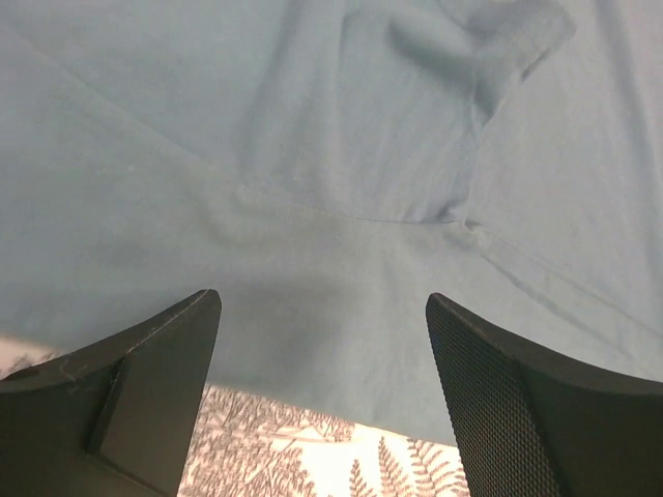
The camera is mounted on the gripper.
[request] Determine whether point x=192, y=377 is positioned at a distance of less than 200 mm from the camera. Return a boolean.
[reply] True
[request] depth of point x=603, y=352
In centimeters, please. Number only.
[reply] 28.4
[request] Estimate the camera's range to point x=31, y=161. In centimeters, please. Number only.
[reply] 13.9
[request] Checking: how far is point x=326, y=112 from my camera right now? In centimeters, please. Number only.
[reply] 18.7
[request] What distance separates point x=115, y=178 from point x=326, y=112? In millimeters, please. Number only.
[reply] 95
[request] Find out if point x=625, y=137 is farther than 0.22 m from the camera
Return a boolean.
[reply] True
